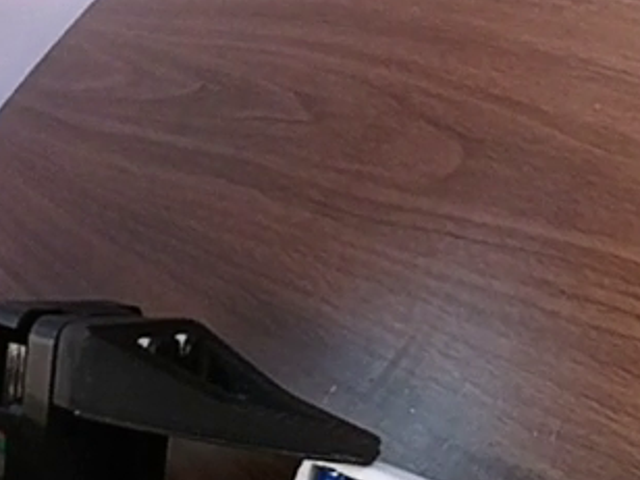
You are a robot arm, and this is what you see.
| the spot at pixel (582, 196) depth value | 229 millimeters |
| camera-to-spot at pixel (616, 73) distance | 253 millimeters |
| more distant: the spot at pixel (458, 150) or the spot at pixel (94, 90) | the spot at pixel (94, 90) |
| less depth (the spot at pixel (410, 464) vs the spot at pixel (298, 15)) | the spot at pixel (410, 464) |
